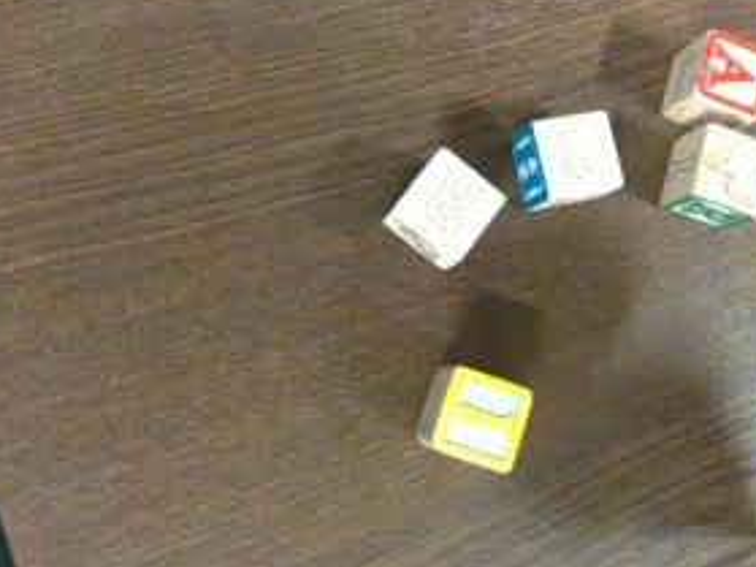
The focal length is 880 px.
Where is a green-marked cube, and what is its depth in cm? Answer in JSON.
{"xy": [719, 174], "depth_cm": 34.3}
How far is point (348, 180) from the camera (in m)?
0.341
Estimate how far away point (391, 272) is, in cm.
33.9
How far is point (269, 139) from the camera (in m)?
0.337
